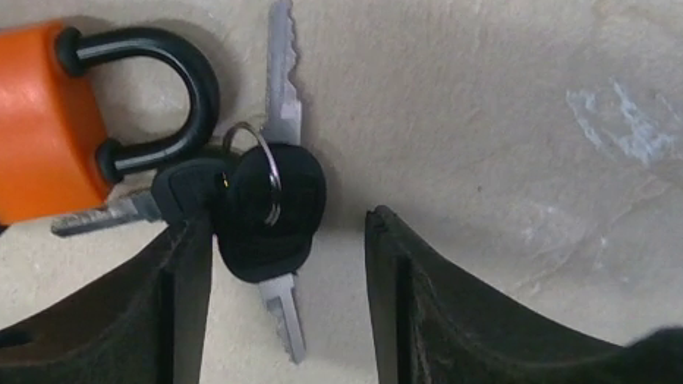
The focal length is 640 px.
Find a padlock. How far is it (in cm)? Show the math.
Pixel: (0, 154)
Edge pixels: (22, 27), (72, 211)
Size in the image = √((72 − 22)² + (211 − 27)²) = 191 px
Real size ≈ 4.1 cm
Depth = focal length × real size ÷ size in the image = 640 × 4.1 ÷ 191 = 13.7 cm
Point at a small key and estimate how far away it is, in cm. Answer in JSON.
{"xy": [185, 191], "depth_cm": 14.8}
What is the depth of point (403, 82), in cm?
13.8
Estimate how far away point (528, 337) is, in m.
0.07
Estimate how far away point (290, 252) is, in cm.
15.2
